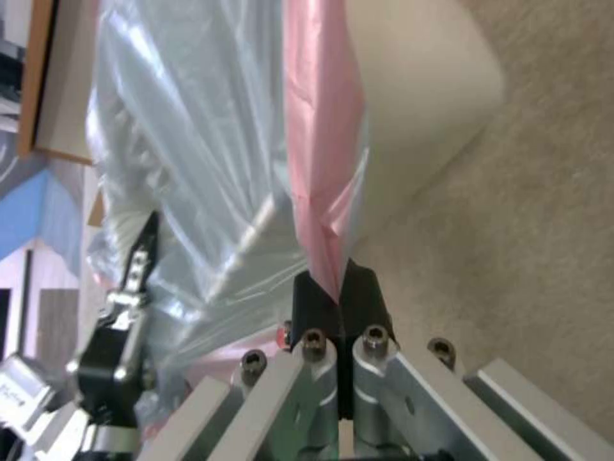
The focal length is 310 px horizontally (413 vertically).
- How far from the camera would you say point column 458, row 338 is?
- 40.3 cm
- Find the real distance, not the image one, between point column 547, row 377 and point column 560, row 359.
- 2.1 cm
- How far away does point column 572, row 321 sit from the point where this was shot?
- 33.4 cm
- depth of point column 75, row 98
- 37.0 cm
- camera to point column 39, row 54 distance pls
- 30.6 cm
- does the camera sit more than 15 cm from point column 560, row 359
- yep
